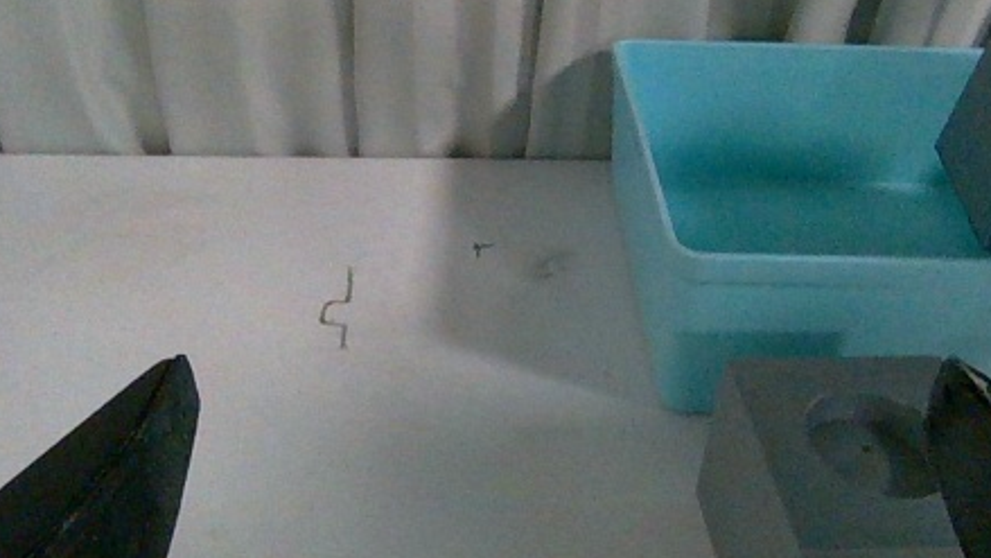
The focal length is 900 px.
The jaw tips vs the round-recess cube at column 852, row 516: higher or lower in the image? higher
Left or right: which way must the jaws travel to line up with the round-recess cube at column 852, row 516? right
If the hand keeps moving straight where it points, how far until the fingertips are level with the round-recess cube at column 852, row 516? around 123 millimetres
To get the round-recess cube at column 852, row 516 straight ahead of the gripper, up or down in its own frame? down
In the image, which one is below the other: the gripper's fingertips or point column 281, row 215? the gripper's fingertips
